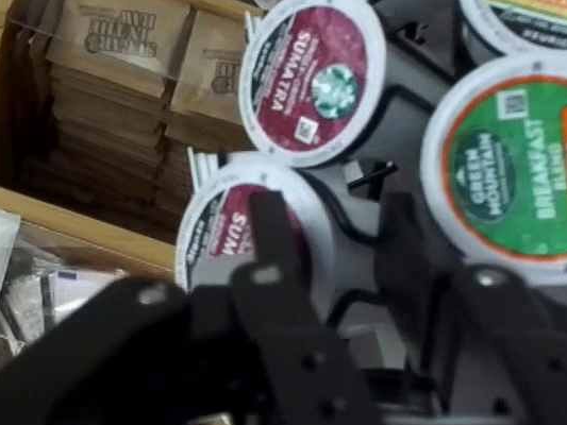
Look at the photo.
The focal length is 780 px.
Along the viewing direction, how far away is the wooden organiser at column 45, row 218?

0.319 meters.

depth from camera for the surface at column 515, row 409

0.100 meters.

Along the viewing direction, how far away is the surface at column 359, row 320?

0.180 meters.

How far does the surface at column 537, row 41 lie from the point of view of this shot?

0.173 meters.

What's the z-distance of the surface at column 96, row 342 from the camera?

0.107 meters.

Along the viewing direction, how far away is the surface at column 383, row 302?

0.175 meters.

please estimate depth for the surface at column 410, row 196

0.168 meters.

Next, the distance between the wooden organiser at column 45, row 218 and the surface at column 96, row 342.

0.225 meters.

